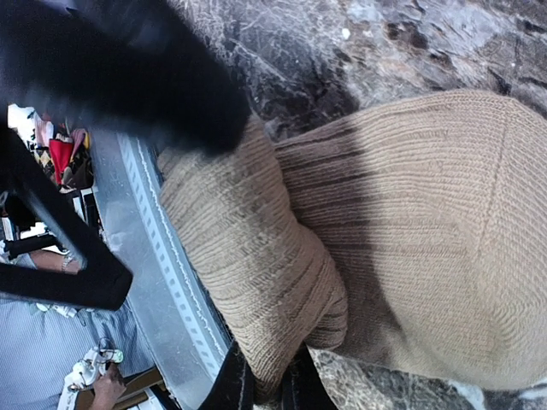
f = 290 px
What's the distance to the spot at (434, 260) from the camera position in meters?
Approximately 0.06 m.

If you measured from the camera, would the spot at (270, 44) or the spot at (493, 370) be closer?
The spot at (493, 370).

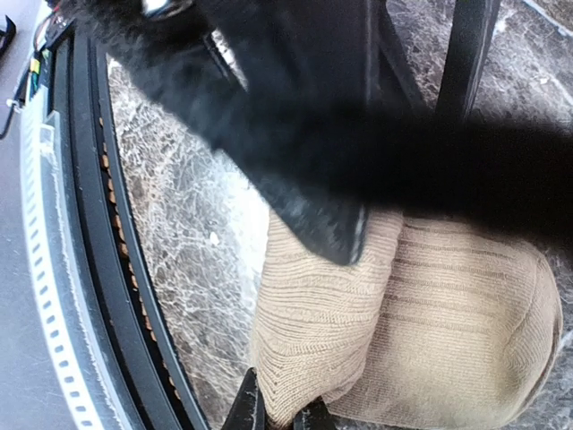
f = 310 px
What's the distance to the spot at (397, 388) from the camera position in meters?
Approximately 0.09 m.

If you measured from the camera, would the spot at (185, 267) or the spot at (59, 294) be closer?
The spot at (185, 267).

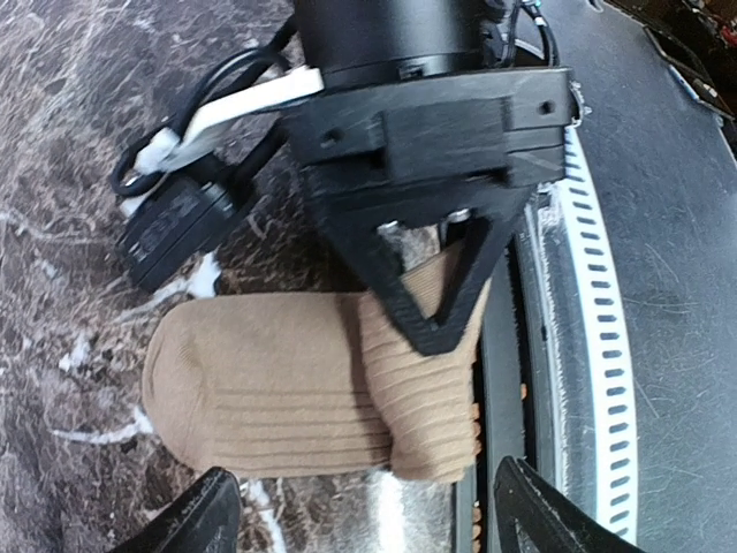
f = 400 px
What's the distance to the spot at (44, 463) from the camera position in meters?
Approximately 0.12 m.

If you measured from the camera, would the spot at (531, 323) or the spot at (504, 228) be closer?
The spot at (504, 228).

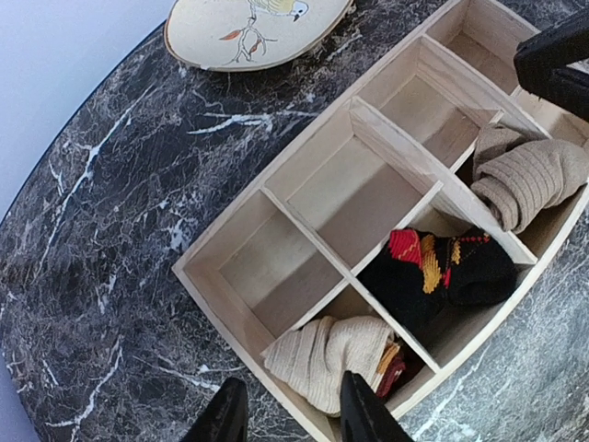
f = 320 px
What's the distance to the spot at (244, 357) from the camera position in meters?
Approximately 0.17 m.

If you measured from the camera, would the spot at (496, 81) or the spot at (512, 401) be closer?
The spot at (512, 401).

